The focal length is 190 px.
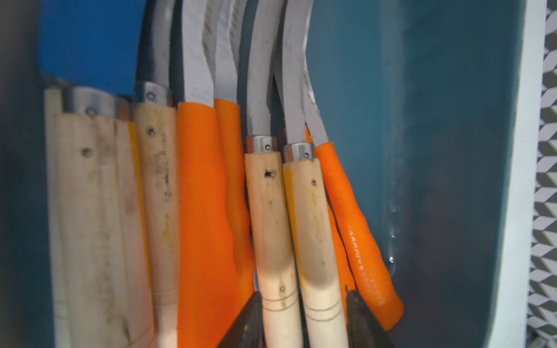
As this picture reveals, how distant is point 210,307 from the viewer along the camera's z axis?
0.303ft

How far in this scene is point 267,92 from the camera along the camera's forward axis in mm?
107

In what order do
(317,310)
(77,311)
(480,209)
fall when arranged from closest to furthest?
(77,311), (317,310), (480,209)

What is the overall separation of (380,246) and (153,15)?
8.44 inches

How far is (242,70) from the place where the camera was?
4.50 inches

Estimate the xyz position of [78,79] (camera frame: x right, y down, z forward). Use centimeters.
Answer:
(-7.6, -3.4, 7.2)

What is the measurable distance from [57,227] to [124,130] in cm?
4.0

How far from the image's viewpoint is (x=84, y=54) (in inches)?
2.85

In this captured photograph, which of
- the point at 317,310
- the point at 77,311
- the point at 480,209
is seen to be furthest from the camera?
the point at 480,209

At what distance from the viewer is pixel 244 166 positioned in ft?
0.374

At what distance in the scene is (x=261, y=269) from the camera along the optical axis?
101 millimetres

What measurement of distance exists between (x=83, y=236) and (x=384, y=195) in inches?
7.40

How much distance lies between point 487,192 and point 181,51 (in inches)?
7.80

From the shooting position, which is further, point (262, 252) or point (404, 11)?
point (404, 11)

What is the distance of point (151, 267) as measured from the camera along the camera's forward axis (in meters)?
0.091

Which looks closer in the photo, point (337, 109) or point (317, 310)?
point (317, 310)

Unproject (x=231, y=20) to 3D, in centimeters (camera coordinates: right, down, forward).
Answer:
(-2.9, -8.0, 10.5)

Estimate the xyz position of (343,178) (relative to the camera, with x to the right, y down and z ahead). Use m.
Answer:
(0.041, 0.000, 0.137)

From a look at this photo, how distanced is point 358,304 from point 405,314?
0.397 ft

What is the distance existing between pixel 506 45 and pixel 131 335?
23.2cm

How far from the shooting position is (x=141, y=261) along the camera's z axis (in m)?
0.085

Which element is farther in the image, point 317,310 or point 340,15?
point 340,15

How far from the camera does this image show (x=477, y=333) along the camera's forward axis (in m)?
0.132
